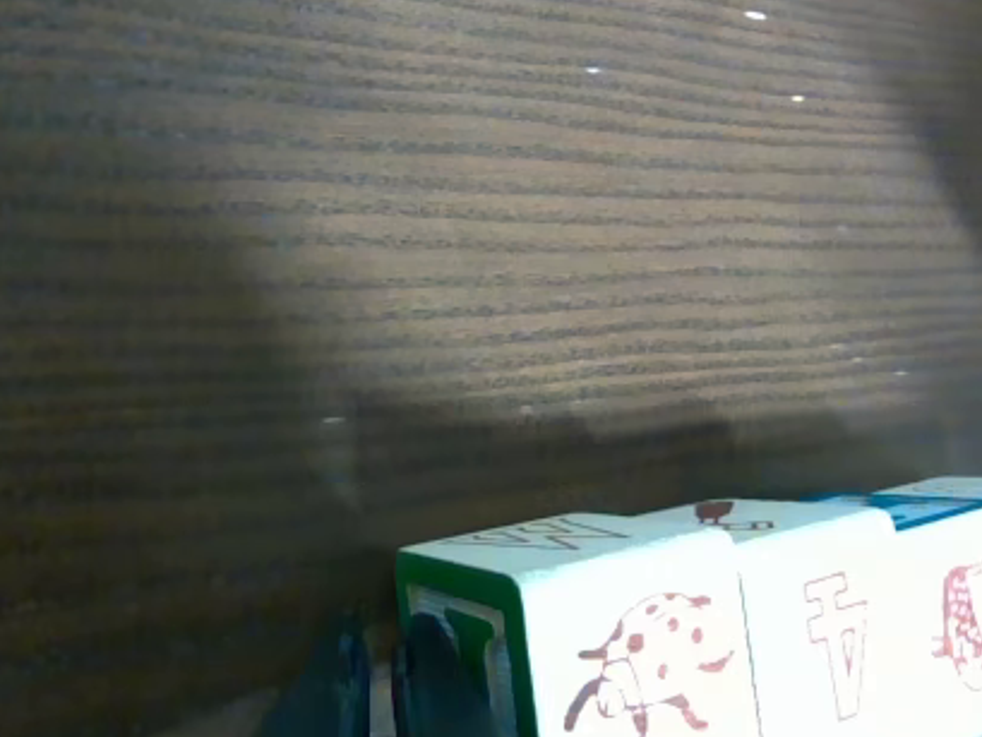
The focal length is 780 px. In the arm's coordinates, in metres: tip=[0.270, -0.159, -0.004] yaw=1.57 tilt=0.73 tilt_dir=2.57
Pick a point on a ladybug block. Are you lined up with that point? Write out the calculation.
Ladybug block: pixel (647, 668)
Spot straight below the gripper: (360, 647)
Offset right in the picture ~ 0.019 m
Offset up in the picture ~ 0.001 m
Picture right, in the arm's axes = (cos(yaw), sin(yaw)) = (cos(1.57), sin(1.57)) = (0.001, 1.000)
Picture up, in the arm's axes = (-sin(yaw), cos(yaw)) = (-1.000, 0.001)
Move = offset right * picture right + offset up * picture up = 0.019 * (0.001, 1.000) + 0.001 * (-1.000, 0.001) = (-0.001, 0.019) m
Goal = tip + move = (0.270, -0.159) + (-0.001, 0.019) = (0.269, -0.140) m
Distance to move = sqrt((-0.001)**2 + 0.019**2) = 0.019 m
Lined up (within 0.02 m)? 0.019 < 0.02, so yes
